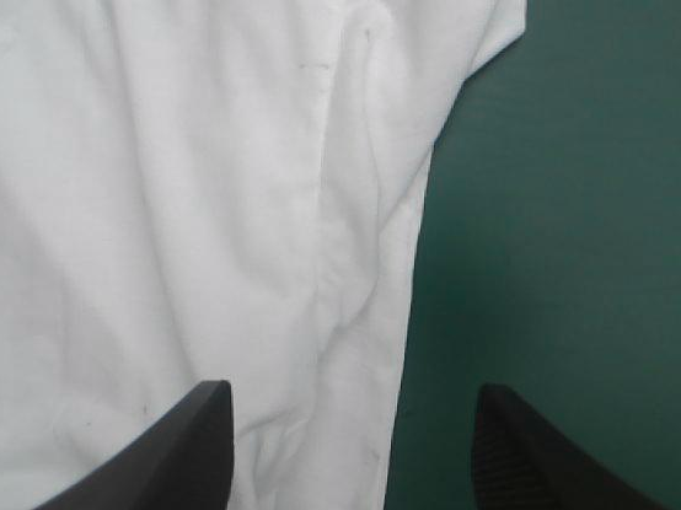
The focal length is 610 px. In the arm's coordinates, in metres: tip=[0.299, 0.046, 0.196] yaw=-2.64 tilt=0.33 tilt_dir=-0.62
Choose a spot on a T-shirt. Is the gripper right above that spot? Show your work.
T-shirt: pixel (191, 177)
Where the gripper would land: (392, 328)
Error right in the picture ~ -0.075 m
Error up in the picture ~ 0.056 m
Picture right, in the arm's axes = (cos(yaw), sin(yaw)) = (cos(-2.64), sin(-2.64)) = (-0.877, -0.481)
Picture up, in the arm's axes = (-sin(yaw), cos(yaw)) = (0.481, -0.877)
Move = error right * picture right + error up * picture up = -0.075 * (-0.877, -0.481) + 0.056 * (0.481, -0.877) = (0.093, -0.013) m
Target = tip + move = (0.299, 0.046) + (0.093, -0.013) = (0.392, 0.033) m
Distance to move = sqrt(0.093**2 + (-0.013)**2) = 0.094 m
Lined up (within 0.02 m)? 0.094 >= 0.02, so no
